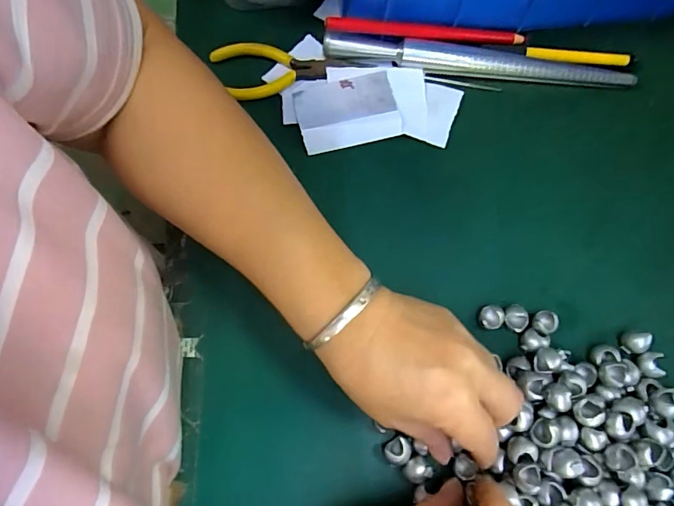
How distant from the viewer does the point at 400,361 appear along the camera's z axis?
225 millimetres

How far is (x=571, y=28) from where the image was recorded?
14.32 inches

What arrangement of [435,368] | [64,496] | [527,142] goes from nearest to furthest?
[64,496], [435,368], [527,142]

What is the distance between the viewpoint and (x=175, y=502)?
28.0 cm

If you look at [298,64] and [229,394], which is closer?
[229,394]

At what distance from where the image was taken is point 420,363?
226mm

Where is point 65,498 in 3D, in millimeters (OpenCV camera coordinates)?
(-104, 94, 171)

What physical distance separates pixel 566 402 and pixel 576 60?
0.263 m

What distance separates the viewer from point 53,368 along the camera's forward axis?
179mm

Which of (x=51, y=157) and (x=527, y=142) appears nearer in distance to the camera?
(x=51, y=157)

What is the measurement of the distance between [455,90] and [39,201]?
293mm

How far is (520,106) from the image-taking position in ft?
1.140

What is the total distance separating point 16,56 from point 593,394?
0.349 meters

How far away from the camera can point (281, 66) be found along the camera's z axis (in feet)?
1.185

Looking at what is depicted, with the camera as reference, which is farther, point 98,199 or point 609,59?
point 609,59

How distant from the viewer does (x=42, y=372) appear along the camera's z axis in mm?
175

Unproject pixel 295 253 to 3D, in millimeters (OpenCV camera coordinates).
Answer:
(-22, 0, 238)

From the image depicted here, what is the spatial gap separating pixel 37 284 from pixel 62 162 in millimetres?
49

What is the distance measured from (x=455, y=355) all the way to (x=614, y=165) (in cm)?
22.0

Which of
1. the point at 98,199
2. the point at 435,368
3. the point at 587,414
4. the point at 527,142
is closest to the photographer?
the point at 98,199

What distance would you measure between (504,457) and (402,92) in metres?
0.263

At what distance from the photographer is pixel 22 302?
0.166 m

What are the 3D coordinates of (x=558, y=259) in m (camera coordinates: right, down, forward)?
(0.159, 0.005, 0.322)
